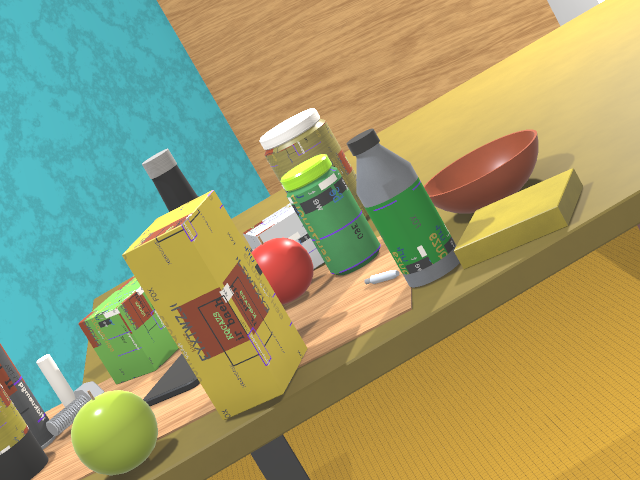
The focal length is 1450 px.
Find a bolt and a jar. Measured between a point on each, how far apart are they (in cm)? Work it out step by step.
Bolt: at (72, 408), depth ≈ 160.6 cm
Jar: at (330, 215), depth ≈ 157.1 cm
Offset across the image ≈ 35.6 cm
Depth offset = 160.6 − 157.1 = 3.5 cm
Total distance = √(offset across the image² + depth offset²) = √(35.6² + 3.5²) = 35.8 cm
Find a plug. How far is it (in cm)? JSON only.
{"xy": [382, 277], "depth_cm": 148.3}
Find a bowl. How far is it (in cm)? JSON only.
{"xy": [480, 165], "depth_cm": 161.9}
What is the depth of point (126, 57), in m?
5.27
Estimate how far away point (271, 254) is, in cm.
158.3
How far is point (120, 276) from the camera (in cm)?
496.1
